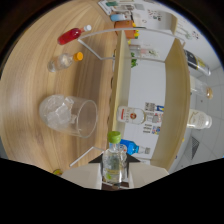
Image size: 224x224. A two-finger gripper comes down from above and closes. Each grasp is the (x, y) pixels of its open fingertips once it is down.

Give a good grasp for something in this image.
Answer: [[70, 139], [79, 92]]

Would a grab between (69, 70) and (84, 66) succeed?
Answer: No

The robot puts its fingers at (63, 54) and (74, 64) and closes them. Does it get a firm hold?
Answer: Yes

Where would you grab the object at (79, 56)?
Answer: [[68, 51], [71, 67]]

